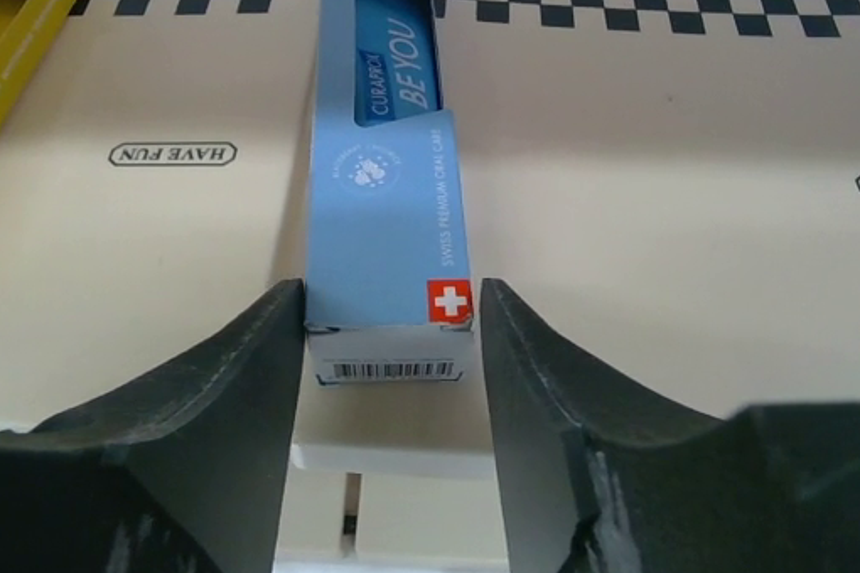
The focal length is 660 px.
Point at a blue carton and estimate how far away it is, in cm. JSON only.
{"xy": [388, 317], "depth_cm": 14.2}
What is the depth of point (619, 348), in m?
0.17
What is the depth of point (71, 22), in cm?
24.9
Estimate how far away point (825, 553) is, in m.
0.03
